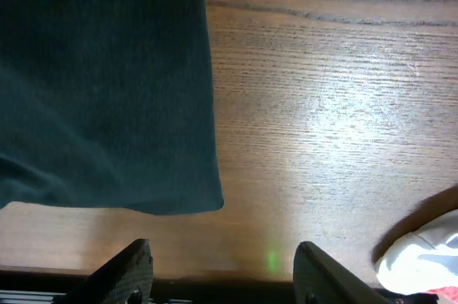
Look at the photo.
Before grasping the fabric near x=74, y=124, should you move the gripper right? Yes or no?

no

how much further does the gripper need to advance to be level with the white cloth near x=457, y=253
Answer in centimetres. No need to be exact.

10

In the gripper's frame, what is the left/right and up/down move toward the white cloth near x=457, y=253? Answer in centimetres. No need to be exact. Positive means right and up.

18, -10

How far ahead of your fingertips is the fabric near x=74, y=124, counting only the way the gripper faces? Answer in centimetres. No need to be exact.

9

